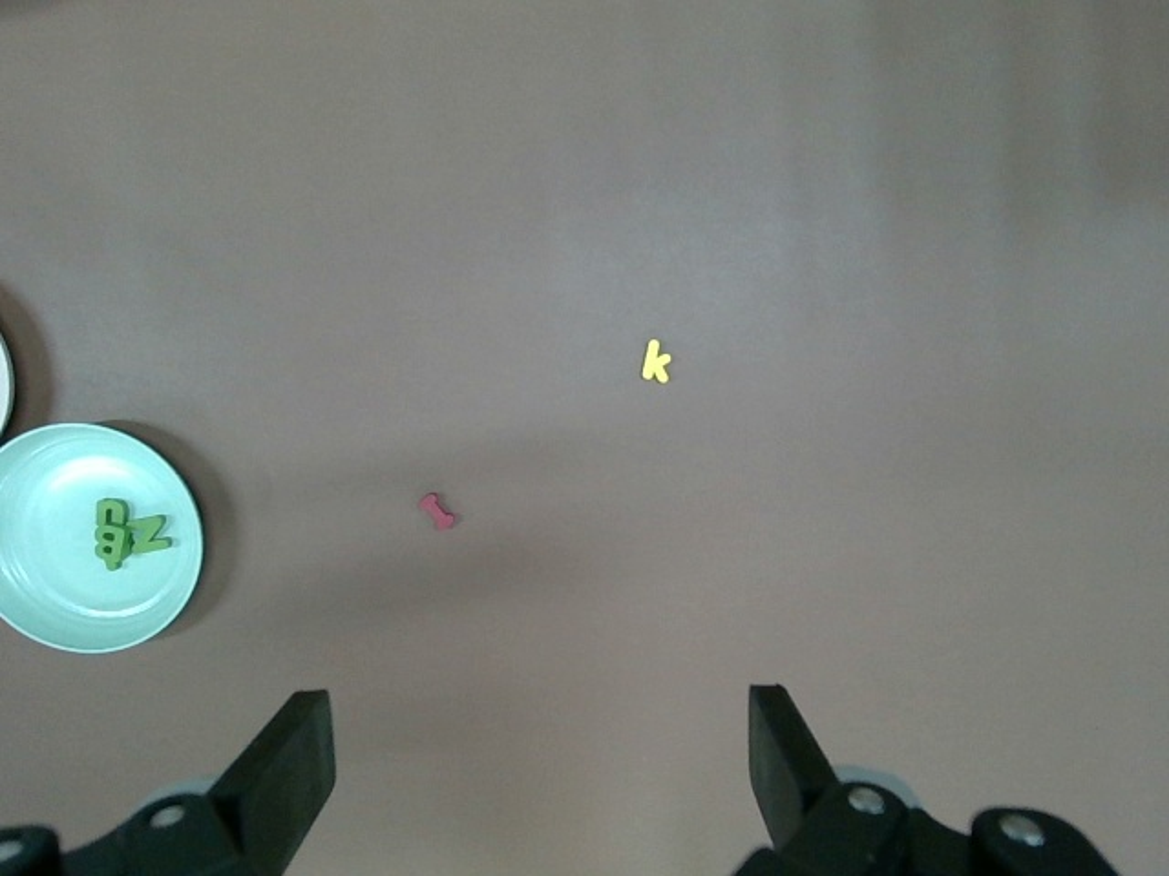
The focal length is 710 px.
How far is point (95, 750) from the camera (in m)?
0.640
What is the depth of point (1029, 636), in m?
0.641
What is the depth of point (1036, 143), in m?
0.590
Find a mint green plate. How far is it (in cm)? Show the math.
Pixel: (79, 606)
Opposite edges: (101, 427), (101, 652)
Span in pixels = 652 - 427 = 225 px
Physical span: about 19.4 cm
Distance = focal length * physical span / span in pixels = 710 * 19.4 / 225 = 61.2 cm
